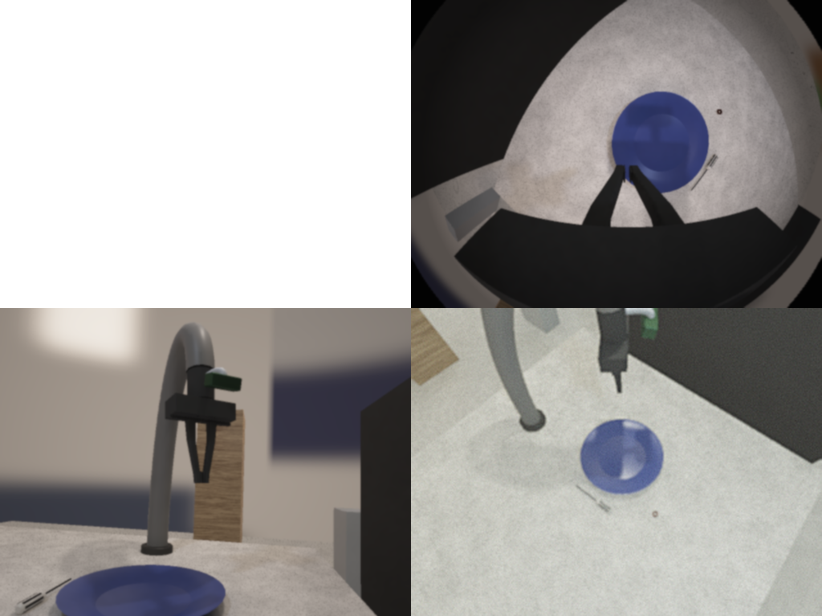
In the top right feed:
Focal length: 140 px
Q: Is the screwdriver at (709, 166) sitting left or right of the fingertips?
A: Right.
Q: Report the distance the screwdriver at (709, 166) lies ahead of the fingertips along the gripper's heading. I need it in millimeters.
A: ~178 millimeters.
